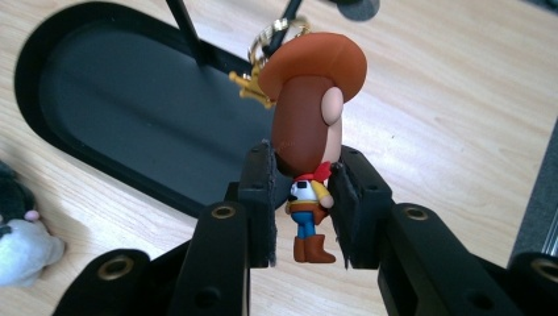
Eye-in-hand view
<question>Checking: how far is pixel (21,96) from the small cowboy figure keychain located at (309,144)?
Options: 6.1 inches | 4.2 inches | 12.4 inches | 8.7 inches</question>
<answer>12.4 inches</answer>
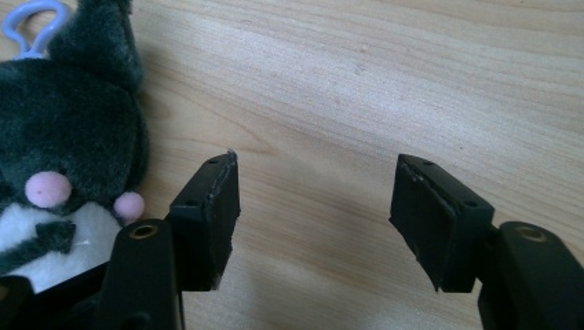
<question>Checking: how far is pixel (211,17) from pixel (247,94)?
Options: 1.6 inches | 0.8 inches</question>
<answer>1.6 inches</answer>
